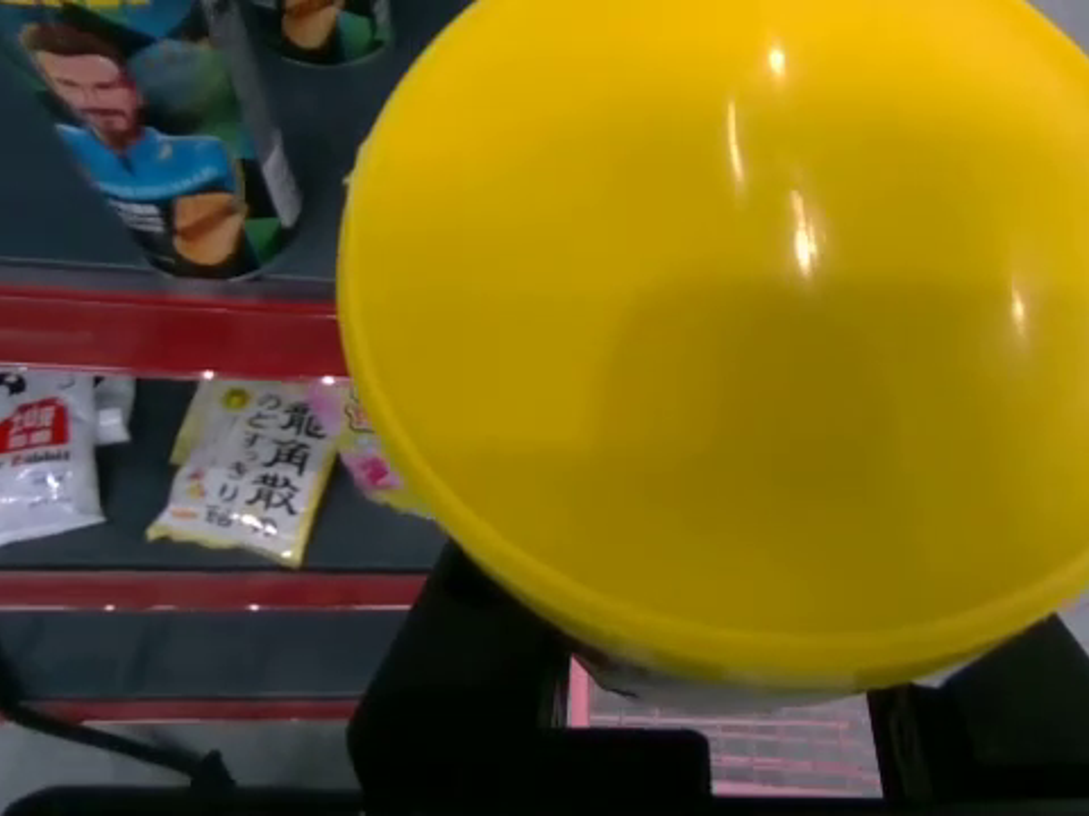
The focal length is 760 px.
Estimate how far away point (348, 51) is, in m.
0.389
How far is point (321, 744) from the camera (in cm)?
103.9
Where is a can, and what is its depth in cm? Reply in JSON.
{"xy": [137, 66], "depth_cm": 22.3}
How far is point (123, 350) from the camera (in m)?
0.323
